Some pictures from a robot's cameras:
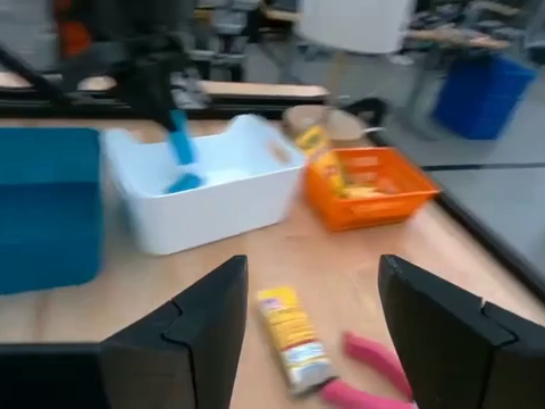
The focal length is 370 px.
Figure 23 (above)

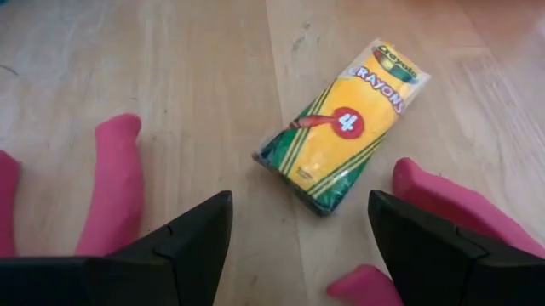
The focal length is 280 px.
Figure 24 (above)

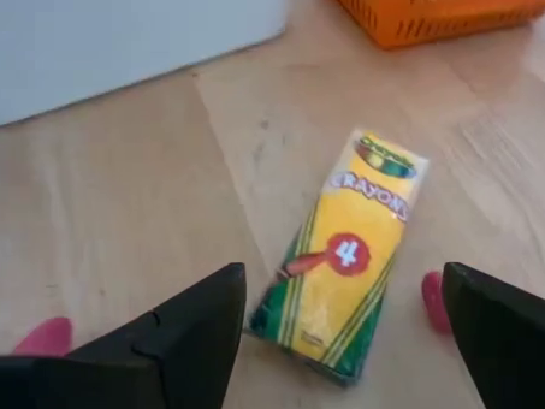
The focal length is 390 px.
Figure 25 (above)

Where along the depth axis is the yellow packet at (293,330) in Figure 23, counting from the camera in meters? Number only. 0.31
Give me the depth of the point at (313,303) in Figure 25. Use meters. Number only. 0.12
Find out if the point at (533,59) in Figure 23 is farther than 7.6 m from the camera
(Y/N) N
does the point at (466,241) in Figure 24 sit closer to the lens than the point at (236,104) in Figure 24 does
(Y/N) Y
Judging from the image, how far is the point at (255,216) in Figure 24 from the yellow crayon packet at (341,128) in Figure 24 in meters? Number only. 0.05
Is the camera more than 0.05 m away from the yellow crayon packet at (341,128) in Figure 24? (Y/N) Y
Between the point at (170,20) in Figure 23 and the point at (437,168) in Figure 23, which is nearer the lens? point at (170,20) in Figure 23
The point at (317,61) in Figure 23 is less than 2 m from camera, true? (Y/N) N
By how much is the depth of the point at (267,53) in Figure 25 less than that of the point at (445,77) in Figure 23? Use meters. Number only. 2.93
